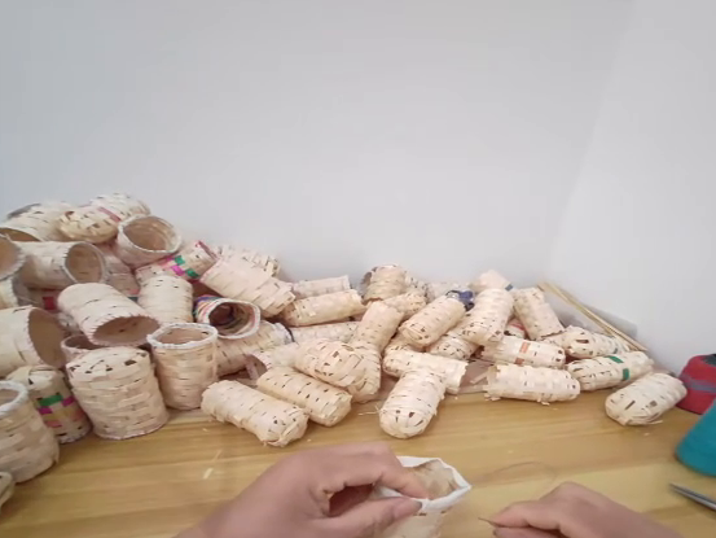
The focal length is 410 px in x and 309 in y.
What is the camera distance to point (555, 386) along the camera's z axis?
453 millimetres

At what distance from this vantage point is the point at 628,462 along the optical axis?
35.0 cm

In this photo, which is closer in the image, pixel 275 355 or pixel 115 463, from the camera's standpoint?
pixel 115 463

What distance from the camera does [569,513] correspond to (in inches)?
6.25

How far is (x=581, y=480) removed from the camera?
0.326 metres

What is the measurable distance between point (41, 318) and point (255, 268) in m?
0.234

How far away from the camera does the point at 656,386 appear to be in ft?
1.440

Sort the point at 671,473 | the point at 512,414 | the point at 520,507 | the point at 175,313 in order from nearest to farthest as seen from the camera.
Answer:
the point at 520,507 → the point at 671,473 → the point at 512,414 → the point at 175,313

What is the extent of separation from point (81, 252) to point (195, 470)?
1.214 ft

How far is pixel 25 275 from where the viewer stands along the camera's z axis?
48.8 cm

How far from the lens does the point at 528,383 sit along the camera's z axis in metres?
0.456

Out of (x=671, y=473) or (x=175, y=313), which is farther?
(x=175, y=313)

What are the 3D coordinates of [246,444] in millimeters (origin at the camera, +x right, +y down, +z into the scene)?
(-114, 234, 389)

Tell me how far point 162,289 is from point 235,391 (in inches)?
7.97

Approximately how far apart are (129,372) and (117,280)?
0.227 meters

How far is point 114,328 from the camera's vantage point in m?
0.480

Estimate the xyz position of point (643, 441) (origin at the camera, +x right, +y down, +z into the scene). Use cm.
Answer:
(32.2, 25.3, 39.2)

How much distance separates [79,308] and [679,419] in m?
0.703

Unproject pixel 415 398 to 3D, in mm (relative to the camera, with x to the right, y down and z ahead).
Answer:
(61, 182, 408)

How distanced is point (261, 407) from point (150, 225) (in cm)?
37.3

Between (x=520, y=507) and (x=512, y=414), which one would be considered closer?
(x=520, y=507)

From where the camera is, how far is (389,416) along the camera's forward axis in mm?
388

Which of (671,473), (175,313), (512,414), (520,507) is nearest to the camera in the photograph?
(520,507)
